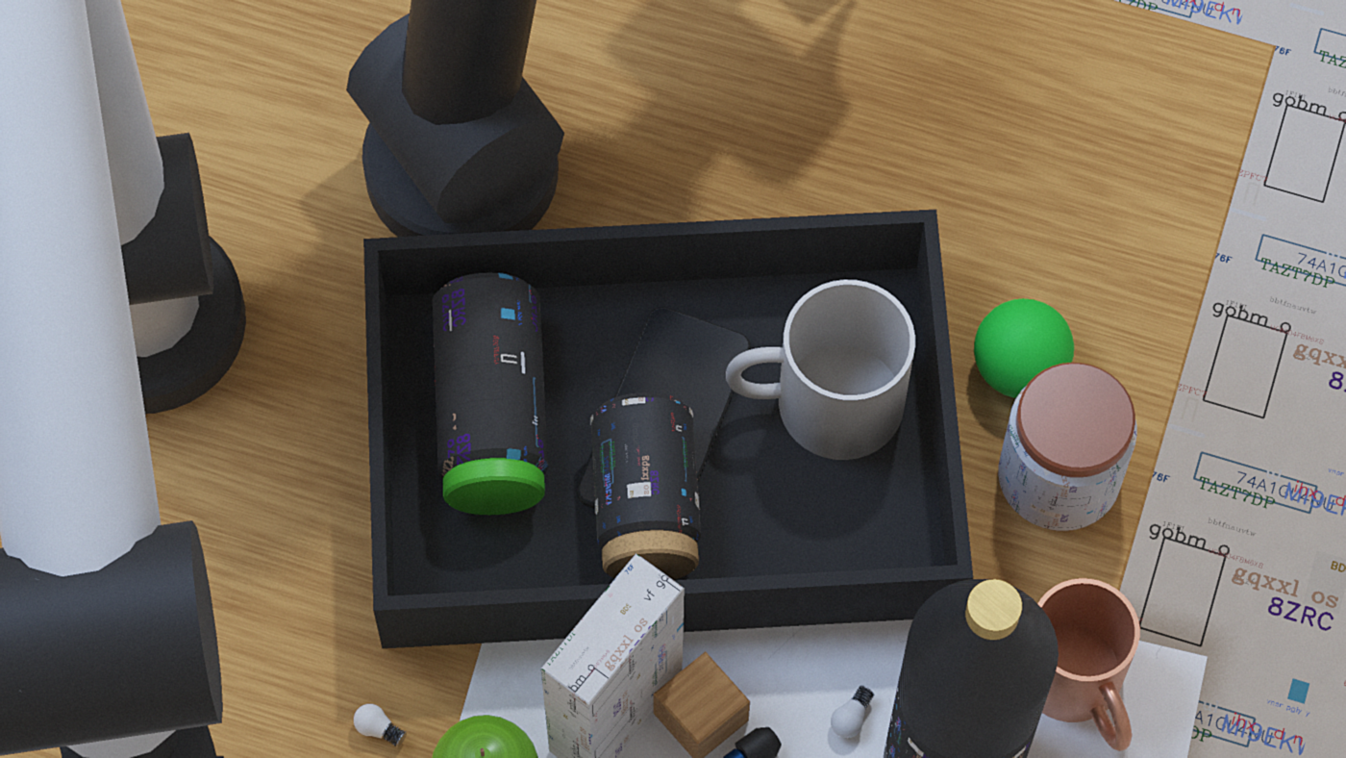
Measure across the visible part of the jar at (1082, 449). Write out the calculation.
Real size ≈ 8.0 cm
Opposite edges: (1007, 431), (1129, 461)
Size in the image = √((1129 − 1007)² + (461 − 431)²) = 126 px
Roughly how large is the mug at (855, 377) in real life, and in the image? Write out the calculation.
Real size ≈ 10.0 cm
Opposite edges: (786, 321), (902, 415)
Size in the image = √((902 − 786)² + (415 − 321)²) = 149 px
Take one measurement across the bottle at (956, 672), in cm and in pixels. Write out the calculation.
Real size ≈ 8.5 cm
Opposite edges: (903, 661), (1049, 691)
Size in the image = √((1049 − 903)² + (691 − 661)²) = 149 px
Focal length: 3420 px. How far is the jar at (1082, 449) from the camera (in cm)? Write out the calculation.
Depth = focal length × real size / size in the image = 3420 × 8.0 / 126 = 217.1 cm
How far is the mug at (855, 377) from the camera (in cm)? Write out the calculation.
Depth = focal length × real size / size in the image = 3420 × 10.0 / 149 = 229.5 cm
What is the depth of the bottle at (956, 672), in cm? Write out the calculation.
Depth = focal length × real size / size in the image = 3420 × 8.5 / 149 = 195.1 cm
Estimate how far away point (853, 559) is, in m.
2.249
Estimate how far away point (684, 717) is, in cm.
216.3
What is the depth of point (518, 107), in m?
2.235
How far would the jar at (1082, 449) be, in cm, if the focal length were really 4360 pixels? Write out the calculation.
Depth = focal length × real size / size in the image = 4360 × 8.0 / 126 = 276.8 cm
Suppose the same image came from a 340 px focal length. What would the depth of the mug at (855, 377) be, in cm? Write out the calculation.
Depth = focal length × real size / size in the image = 340 × 10.0 / 149 = 22.8 cm
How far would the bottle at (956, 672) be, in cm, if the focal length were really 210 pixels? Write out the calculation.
Depth = focal length × real size / size in the image = 210 × 8.5 / 149 = 12.0 cm
